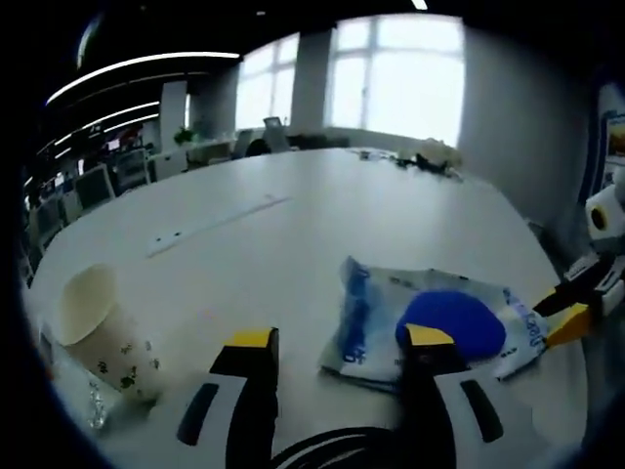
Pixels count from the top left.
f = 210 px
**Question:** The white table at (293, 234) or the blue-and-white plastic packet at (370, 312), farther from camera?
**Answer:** white table

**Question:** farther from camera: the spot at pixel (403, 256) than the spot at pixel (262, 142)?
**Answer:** No

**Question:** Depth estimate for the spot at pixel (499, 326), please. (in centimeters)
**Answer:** 13.5

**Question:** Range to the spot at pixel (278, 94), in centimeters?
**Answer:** 273.3

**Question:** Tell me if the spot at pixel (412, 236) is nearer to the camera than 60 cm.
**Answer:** Yes

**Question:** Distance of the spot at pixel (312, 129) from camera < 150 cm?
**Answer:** No

